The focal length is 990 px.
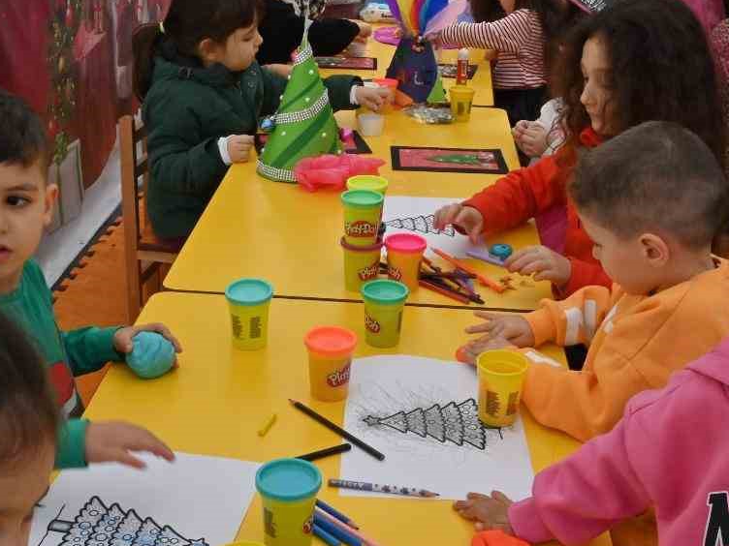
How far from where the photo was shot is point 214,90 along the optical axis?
3389mm

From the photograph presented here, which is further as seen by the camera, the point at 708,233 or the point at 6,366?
the point at 708,233

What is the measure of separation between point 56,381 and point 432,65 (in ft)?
7.47

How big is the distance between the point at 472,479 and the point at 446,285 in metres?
0.75

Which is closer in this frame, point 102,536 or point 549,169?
point 102,536

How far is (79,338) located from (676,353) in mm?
1153

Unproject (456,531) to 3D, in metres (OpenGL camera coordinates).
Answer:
(0.13, -0.37, -1.43)

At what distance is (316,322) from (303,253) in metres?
0.40

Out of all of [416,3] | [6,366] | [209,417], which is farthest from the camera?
[416,3]

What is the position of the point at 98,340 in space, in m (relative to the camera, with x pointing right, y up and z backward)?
(-0.52, -0.13, -1.96)

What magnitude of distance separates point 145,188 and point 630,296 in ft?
6.69

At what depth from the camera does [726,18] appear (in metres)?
3.63

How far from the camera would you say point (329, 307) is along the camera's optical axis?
6.90 feet

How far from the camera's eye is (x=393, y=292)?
1.90m

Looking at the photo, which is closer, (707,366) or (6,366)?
(6,366)

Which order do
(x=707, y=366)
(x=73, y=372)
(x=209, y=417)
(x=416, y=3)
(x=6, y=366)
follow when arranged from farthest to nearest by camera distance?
(x=416, y=3) > (x=73, y=372) > (x=209, y=417) > (x=707, y=366) > (x=6, y=366)

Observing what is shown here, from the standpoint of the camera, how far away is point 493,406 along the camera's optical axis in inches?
66.3

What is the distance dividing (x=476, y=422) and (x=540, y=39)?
2.93 m

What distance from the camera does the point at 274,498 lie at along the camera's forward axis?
131 centimetres

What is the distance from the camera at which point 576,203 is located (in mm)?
1946

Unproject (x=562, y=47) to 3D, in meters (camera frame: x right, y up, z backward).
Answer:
(0.58, 0.65, -2.83)

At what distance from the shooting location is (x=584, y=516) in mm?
1385

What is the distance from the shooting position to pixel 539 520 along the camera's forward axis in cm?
140
